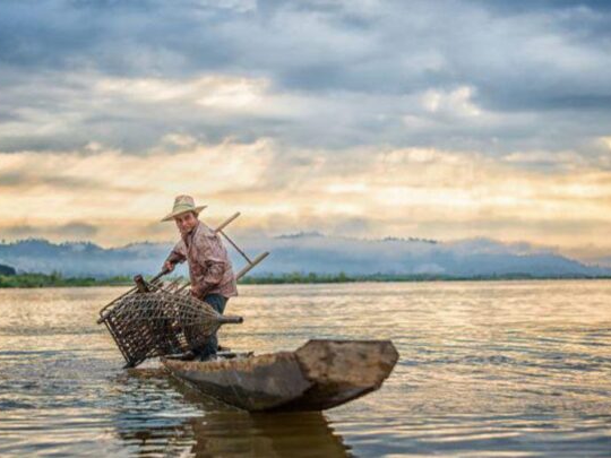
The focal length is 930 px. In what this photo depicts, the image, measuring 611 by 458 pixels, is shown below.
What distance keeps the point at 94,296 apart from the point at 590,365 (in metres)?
62.4

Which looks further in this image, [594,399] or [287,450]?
[594,399]

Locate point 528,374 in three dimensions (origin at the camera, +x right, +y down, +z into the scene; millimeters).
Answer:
(3144, 2055, 12989)

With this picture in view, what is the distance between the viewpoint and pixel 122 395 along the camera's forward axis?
11.8 m

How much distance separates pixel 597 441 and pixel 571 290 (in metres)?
71.1

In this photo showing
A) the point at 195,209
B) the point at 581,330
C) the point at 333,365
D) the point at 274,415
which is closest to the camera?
the point at 333,365

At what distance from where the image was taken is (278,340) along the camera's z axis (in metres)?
20.8

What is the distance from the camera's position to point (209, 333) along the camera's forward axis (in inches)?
441

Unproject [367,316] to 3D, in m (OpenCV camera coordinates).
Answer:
(2.13, 3.01, 32.01)

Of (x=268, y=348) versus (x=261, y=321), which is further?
(x=261, y=321)

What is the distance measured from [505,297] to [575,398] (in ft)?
139

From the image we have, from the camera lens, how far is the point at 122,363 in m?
15.8

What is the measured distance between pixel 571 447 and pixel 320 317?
79.0 ft

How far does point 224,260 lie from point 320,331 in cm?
1244

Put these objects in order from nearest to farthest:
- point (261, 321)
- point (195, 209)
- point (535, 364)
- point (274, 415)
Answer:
point (274, 415), point (195, 209), point (535, 364), point (261, 321)

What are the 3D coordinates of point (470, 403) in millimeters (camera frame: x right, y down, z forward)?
(1856, 1965, 10429)

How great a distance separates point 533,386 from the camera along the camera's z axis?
11.7m

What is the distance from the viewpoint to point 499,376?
1293cm

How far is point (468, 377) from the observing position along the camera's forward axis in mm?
12870

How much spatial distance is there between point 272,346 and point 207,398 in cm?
824

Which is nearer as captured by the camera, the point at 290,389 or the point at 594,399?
the point at 290,389

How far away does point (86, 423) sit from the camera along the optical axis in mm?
9705

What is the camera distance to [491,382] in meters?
12.2
